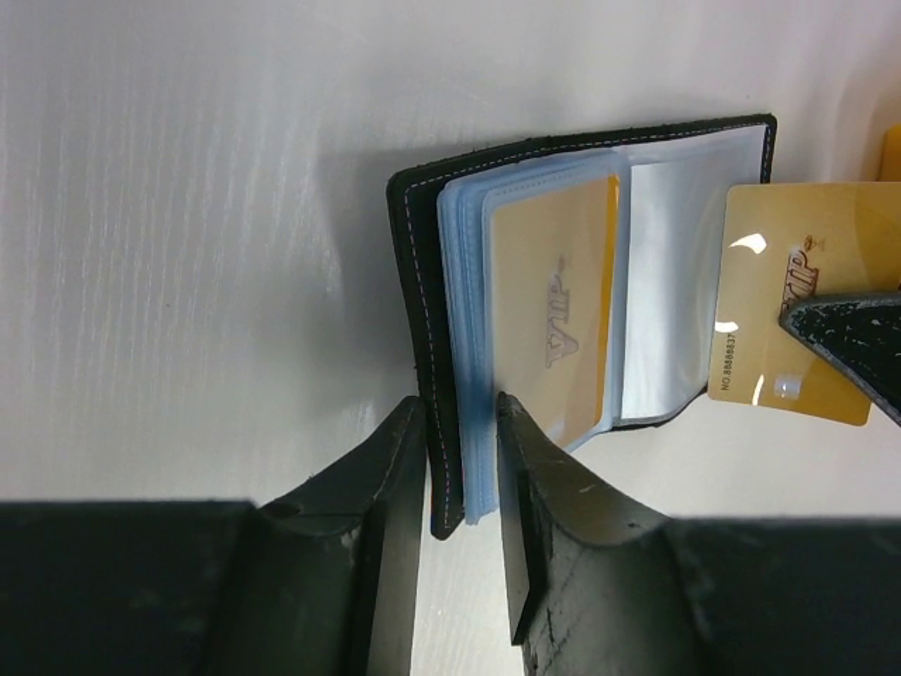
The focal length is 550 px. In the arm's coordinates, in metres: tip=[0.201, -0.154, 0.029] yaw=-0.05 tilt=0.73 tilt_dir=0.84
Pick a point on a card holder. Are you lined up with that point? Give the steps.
Card holder: pixel (414, 189)
Going straight down, the gripper lands at: (458, 407)
Error right in the image ≈ -0.008 m
Error up in the image ≈ 0.058 m
Image right, in the arm's axes = (cos(yaw), sin(yaw)) = (cos(-0.05), sin(-0.05)) = (0.999, -0.050)
Image up, in the arm's axes = (-sin(yaw), cos(yaw)) = (0.050, 0.999)
Move = error right * image right + error up * image up = -0.008 * (0.999, -0.050) + 0.058 * (0.050, 0.999) = (-0.005, 0.058) m
Target = tip + move = (0.201, -0.154) + (-0.005, 0.058) = (0.196, -0.096) m
Distance to move = sqrt((-0.005)^2 + 0.058^2) = 0.058 m
Lined up (within 0.02 m)? 0.058 >= 0.02, so no
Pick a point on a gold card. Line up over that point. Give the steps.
Gold card: pixel (552, 238)
Going straight down, the gripper lands at: (458, 407)
Error right in the image ≈ 0.032 m
Error up in the image ≈ 0.044 m
Image right, in the arm's axes = (cos(yaw), sin(yaw)) = (cos(-0.05), sin(-0.05)) = (0.999, -0.050)
Image up, in the arm's axes = (-sin(yaw), cos(yaw)) = (0.050, 0.999)
Move = error right * image right + error up * image up = 0.032 * (0.999, -0.050) + 0.044 * (0.050, 0.999) = (0.034, 0.042) m
Target = tip + move = (0.201, -0.154) + (0.034, 0.042) = (0.235, -0.112) m
Distance to move = sqrt(0.034^2 + 0.042^2) = 0.054 m
Lined up before the move (within 0.02 m)? 0.054 >= 0.02, so no
